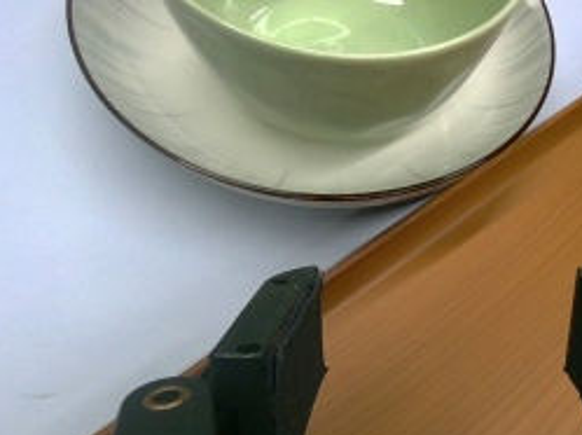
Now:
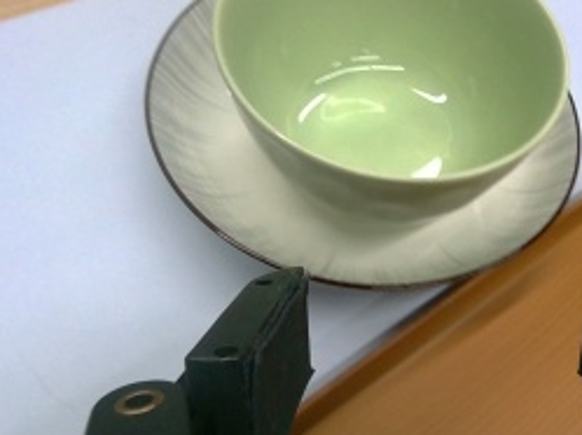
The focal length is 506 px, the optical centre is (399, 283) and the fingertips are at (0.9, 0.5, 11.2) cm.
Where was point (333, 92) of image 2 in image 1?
[282, 5]
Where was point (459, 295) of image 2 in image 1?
[421, 215]
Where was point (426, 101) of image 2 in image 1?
[381, 5]
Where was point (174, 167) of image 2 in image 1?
[105, 80]
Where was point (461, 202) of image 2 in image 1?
[424, 109]
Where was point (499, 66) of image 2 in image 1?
out of view
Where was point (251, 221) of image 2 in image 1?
[197, 139]
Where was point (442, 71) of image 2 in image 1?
out of view
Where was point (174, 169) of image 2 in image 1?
[105, 82]
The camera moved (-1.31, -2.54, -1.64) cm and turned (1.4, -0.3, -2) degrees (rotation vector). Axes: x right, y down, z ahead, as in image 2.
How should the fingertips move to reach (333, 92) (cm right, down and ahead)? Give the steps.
Same point in image 1: (282, 5)
Lens distortion: small
With the camera's turn undone = (282, 5) rotated by (-1.4, 0.3, 2) degrees = (296, 17)
Parallax in y = 17 - 92 = -75 px
Pixels from centre = 17 - 283 = -266 px
Depth = (focal length * move down - pixels from centre * move ahead) / parallax = (506 * (-2.54) - (-266) * (-1.64)) / (-75) = (-1285.24 - 436.24) / (-75) = -1721.48 / (-75) = 23.0 cm
Right of the camera = (x - centre x) * depth / focal length = (333 - 399) * 23.0 / 506 = -3.0 cm
Down from the camera = (y - centre y) * depth / focal length = (92 - 283) * 23.0 / 506 = -8.7 cm
Offset = (right, down, depth) - fingertips = (-3.0, -8.7, 23.0) - (0.9, 0.5, 11.2) = (-3.9, -9.2, 11.8) cm
Between the fingers? no
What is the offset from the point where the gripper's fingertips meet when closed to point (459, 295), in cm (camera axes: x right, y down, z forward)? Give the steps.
Same point in image 1: (421, 215)
Lens distortion: small
With the camera's turn undone = (421, 215) rotated by (-1.4, 0.3, 2) degrees = (426, 228)
Parallax in y = 228 - 295 = -67 px
Pixels from centre = 228 - 283 = -55 px
Depth = (focal length * move down - pixels from centre * move ahead) / parallax = (506 * (-2.54) - (-55) * (-1.64)) / (-67) = (-1285.24 - 90.2) / (-67) = -1375.44 / (-67) = 20.5 cm
Right of the camera = (x - centre x) * depth / focal length = (459 - 399) * 20.5 / 506 = 2.4 cm
Down from the camera = (y - centre y) * depth / focal length = (295 - 283) * 20.5 / 506 = 0.5 cm
Offset = (right, down, depth) - fingertips = (2.4, 0.5, 20.5) - (0.9, 0.5, 11.2) = (1.5, 0.0, 9.3) cm
Between the fingers? no
